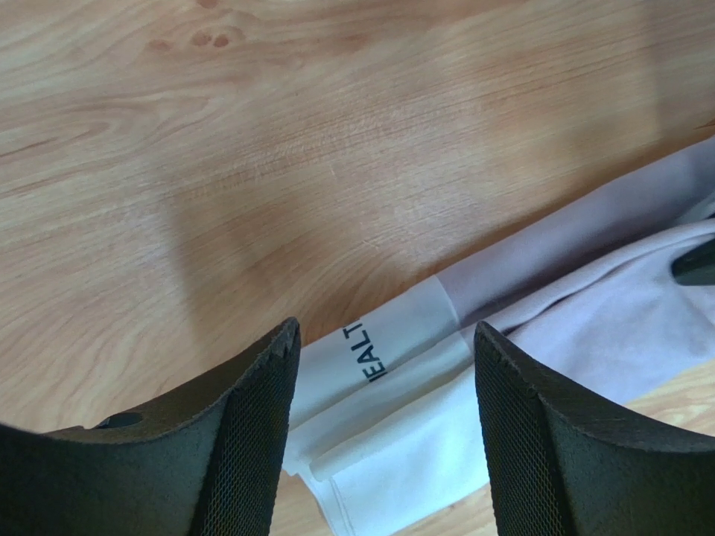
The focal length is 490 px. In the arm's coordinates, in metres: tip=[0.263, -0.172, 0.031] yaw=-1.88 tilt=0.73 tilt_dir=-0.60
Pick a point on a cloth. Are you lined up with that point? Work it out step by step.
Cloth: at (568, 285)
Going straight down, the gripper lands at: (374, 320)
Offset right in the image ≈ 0.065 m
Offset up in the image ≈ 0.011 m
Image right, in the arm's axes = (cos(yaw), sin(yaw)) = (cos(-1.88), sin(-1.88)) = (-0.304, -0.953)
Image up, in the arm's axes = (-sin(yaw), cos(yaw)) = (0.953, -0.304)
Move = offset right × image right + offset up × image up = 0.065 × (-0.304, -0.953) + 0.011 × (0.953, -0.304) = (-0.009, -0.065) m
New position = tip + move = (0.263, -0.172) + (-0.009, -0.065) = (0.254, -0.237) m
Length of the move = √((-0.009)² + (-0.065)²) = 0.066 m
Lined up (within 0.02 m)? 0.066 ≥ 0.02, so no
